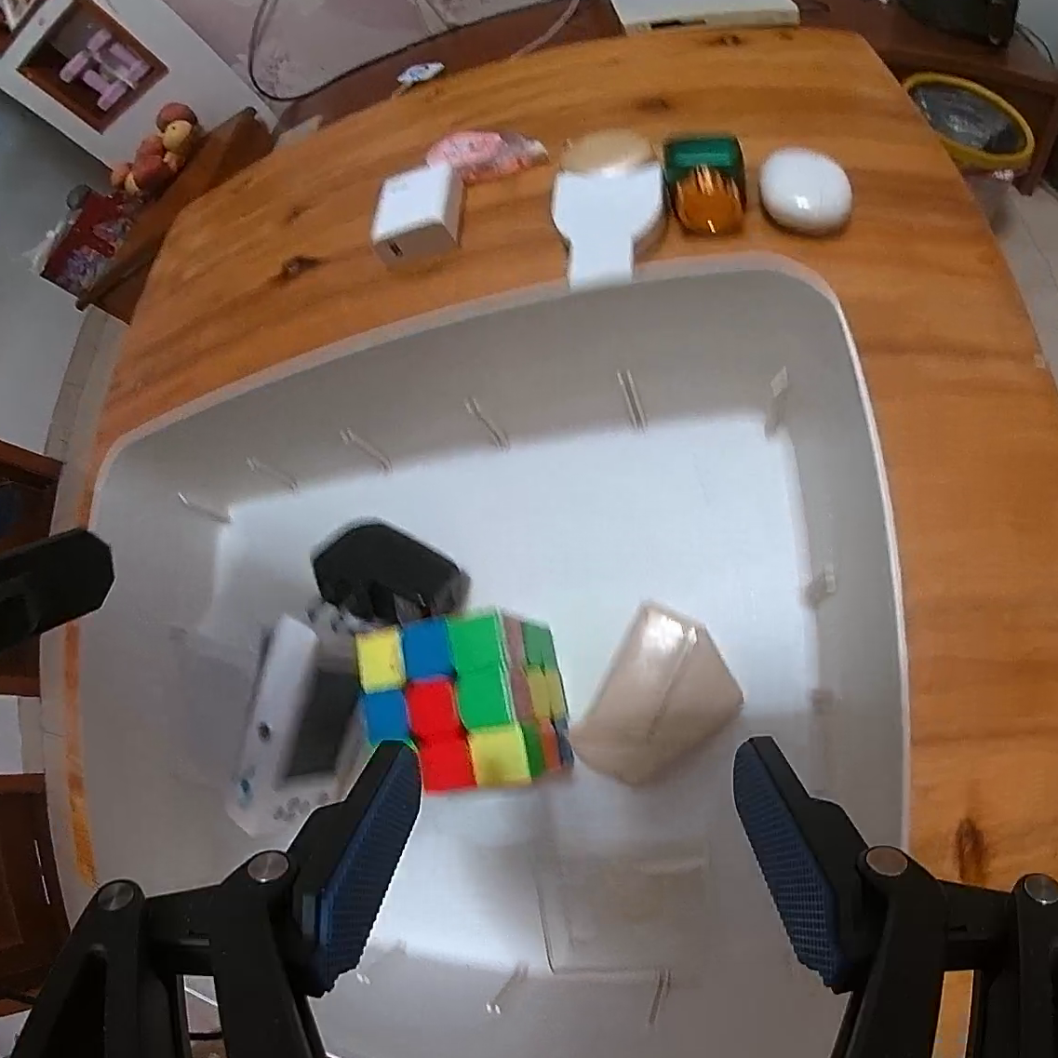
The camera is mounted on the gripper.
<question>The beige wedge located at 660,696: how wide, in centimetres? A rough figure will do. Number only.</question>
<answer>4</answer>
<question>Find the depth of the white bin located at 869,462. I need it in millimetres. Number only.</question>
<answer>123</answer>
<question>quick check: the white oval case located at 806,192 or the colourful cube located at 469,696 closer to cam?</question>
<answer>colourful cube</answer>
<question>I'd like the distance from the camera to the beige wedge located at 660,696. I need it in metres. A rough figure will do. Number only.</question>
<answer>0.18</answer>
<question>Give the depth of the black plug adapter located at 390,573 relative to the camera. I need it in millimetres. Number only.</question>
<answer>207</answer>
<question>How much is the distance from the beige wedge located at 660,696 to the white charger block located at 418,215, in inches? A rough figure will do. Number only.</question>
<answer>10</answer>
